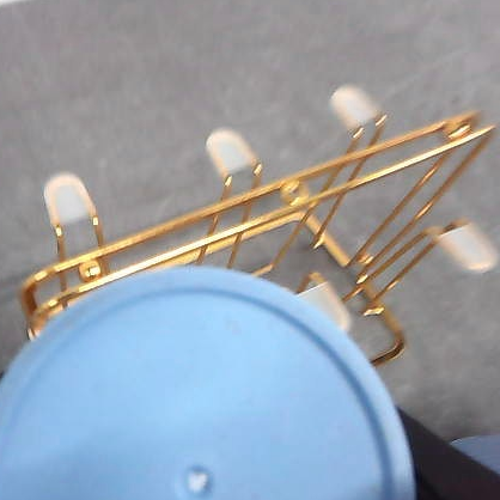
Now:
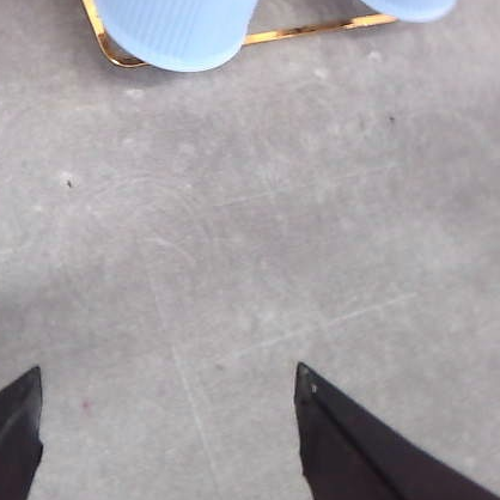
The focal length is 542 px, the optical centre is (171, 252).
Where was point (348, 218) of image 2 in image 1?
out of view
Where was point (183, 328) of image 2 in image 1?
out of view
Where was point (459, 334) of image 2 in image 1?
out of view
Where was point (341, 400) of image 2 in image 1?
on the gripper
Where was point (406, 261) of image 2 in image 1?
out of view
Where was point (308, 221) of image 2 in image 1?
out of view
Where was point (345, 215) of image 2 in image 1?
out of view
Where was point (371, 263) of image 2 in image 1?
out of view
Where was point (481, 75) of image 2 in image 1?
out of view
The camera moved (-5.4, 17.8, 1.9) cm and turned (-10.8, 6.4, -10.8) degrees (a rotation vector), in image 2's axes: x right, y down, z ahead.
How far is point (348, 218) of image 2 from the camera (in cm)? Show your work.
In image 1: out of view, so can't triangulate
Depth by eye ≈ 32.6 cm
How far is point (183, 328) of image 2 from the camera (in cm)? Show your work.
In image 1: out of view, so can't triangulate
Depth by eye ≈ 27.8 cm
